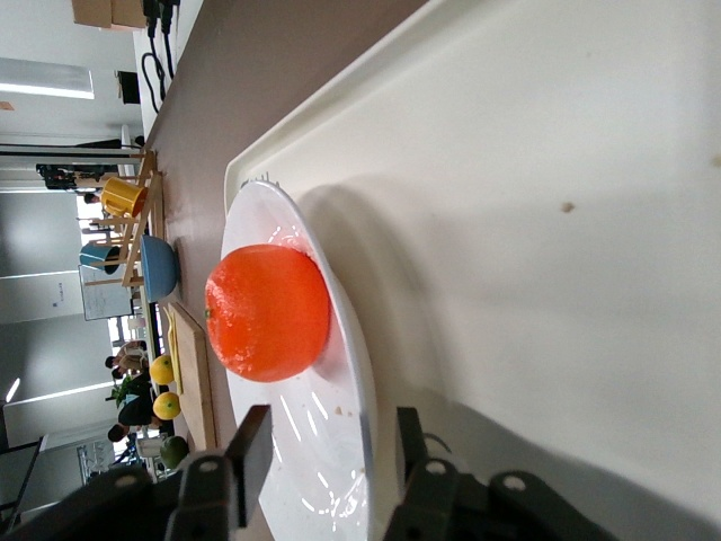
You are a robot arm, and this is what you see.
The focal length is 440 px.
### Relative to the claw's center line in the wrist camera, how far up or down is the beige tray at x=541, y=169?
(A) 9.2 cm up
(B) 9.2 cm down
A

### The white plate at x=327, y=451 — how far ahead of the fingertips along the approach axis?
(A) 15.7 cm
(B) 7.2 cm
(C) 34.1 cm
(D) 73.9 cm
B

### Work out how much the end effector should move sideways and vertically to point at the white plate at x=327, y=451.
(A) 0.8 cm left / 4.8 cm down
(B) 0.8 cm left / 4.8 cm up
A

### How far away along the pointing direction is the orange at x=268, y=312 from the gripper fingertips?
(A) 2.0 cm
(B) 4.2 cm
B

